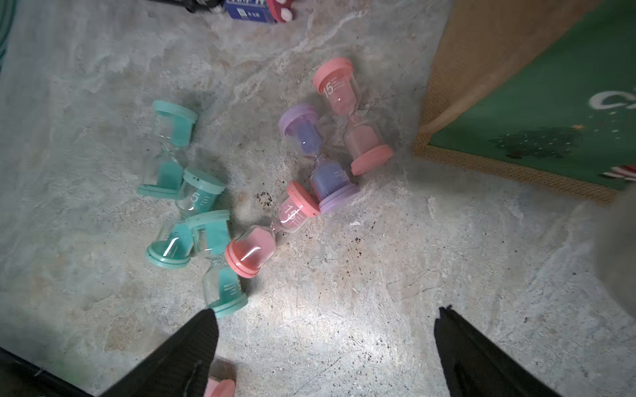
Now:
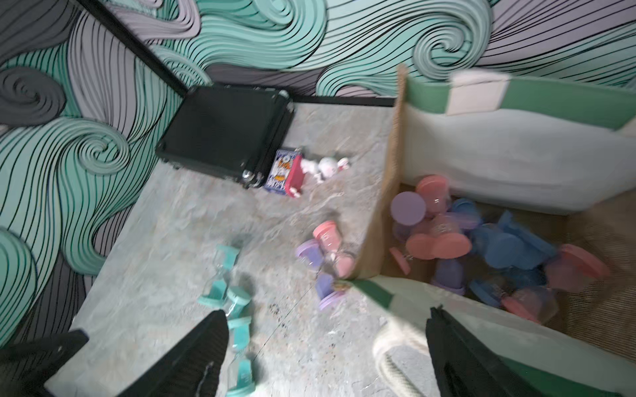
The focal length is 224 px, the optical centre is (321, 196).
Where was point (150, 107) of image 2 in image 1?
out of view
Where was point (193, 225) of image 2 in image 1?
[112, 86]
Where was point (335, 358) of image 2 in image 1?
[361, 256]
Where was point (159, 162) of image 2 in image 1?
out of view
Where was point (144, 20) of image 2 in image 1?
out of view
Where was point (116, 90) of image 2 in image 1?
out of view
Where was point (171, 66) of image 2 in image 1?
out of view
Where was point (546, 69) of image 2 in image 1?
out of view
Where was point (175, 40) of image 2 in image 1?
out of view
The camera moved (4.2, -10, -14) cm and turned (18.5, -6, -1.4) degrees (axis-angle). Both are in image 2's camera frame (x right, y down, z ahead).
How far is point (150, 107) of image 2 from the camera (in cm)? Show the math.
Same point in image 1: out of view, so can't triangulate
Depth ≈ 66.3 cm
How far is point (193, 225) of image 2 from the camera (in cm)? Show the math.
Same point in image 1: (112, 86)
Lens distortion: small, but non-square pixels can throw off triangulation
Depth ≈ 49.6 cm
